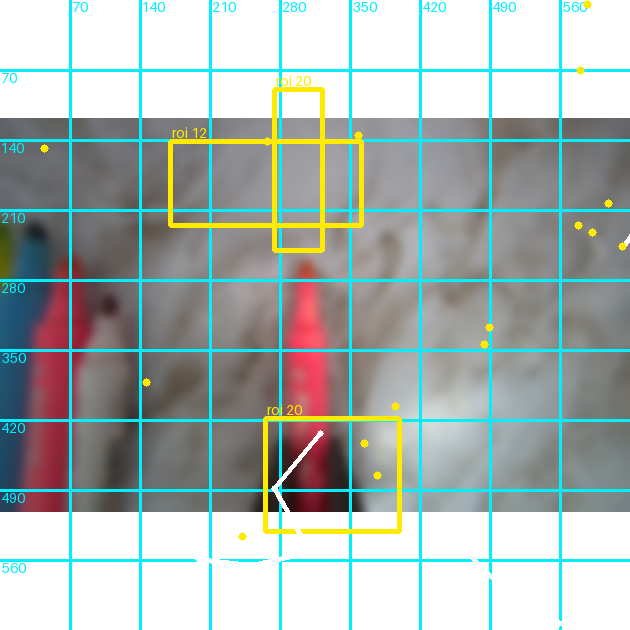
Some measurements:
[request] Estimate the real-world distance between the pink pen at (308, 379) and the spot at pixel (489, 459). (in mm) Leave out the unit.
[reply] 90
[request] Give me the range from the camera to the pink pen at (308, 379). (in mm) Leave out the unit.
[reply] 82
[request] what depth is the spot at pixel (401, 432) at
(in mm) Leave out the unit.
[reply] 97
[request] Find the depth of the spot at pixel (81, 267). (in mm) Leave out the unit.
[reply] 95
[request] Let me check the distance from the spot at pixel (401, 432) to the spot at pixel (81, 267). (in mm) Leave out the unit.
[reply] 152
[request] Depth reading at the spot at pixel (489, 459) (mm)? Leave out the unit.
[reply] 98
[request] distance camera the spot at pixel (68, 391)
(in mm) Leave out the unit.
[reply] 83
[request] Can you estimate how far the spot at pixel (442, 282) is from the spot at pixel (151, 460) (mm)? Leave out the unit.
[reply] 146
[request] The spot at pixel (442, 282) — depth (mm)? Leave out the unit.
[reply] 98
